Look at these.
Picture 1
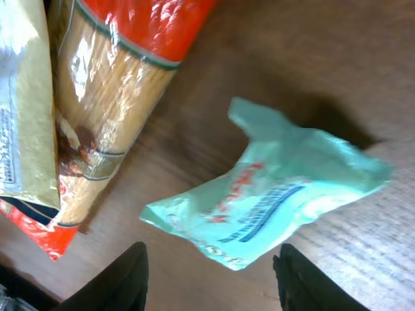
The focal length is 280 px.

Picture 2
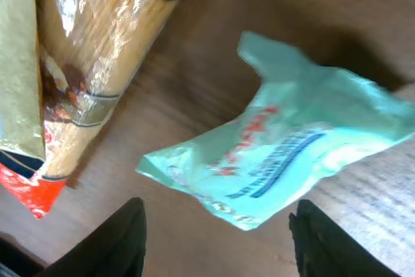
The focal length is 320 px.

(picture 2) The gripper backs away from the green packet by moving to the left.
